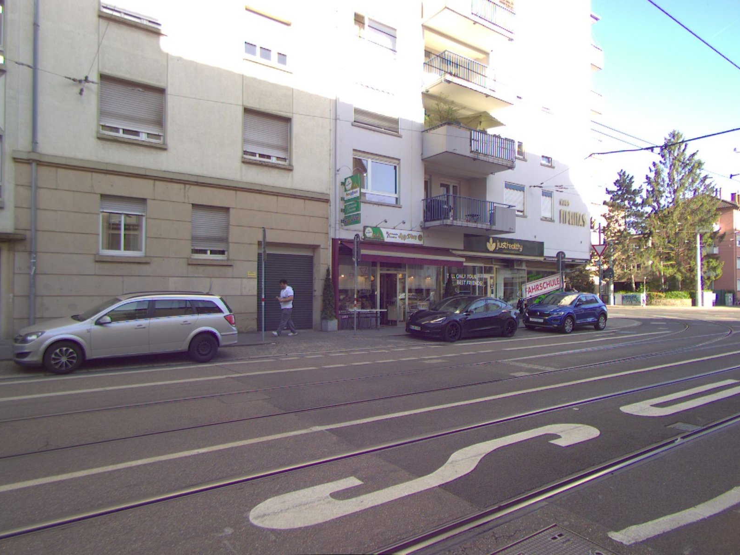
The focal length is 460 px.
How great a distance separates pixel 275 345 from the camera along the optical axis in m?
12.2

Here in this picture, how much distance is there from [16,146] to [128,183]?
265 cm

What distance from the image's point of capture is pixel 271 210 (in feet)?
50.1

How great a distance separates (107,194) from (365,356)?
28.2 feet

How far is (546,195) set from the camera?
81.5 feet

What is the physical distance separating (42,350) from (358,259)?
1174cm

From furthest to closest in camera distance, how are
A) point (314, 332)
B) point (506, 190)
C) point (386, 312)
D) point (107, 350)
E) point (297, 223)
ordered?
1. point (506, 190)
2. point (386, 312)
3. point (297, 223)
4. point (314, 332)
5. point (107, 350)

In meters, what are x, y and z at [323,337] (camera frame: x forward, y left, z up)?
(13.57, 1.41, -1.74)

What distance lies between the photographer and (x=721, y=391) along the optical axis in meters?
6.90

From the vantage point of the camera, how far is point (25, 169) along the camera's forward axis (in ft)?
36.9

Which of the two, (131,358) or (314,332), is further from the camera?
(314,332)

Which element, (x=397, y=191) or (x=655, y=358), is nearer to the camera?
(x=655, y=358)

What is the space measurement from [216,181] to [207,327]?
568 centimetres

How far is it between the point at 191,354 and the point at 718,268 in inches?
2768

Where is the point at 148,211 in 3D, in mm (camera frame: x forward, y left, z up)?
(12959, 6443, 1860)

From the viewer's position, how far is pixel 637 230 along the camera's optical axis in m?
60.9

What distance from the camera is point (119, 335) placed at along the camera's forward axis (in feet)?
29.8

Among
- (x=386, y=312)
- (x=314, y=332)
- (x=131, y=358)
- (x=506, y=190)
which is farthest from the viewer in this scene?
(x=506, y=190)

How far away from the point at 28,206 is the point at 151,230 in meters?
2.97

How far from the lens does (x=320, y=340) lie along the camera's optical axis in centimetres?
1321

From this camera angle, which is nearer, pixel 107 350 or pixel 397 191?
pixel 107 350

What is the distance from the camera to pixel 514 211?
23.1 meters

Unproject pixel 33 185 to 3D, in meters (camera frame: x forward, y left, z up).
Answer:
(11.31, 8.65, 2.28)
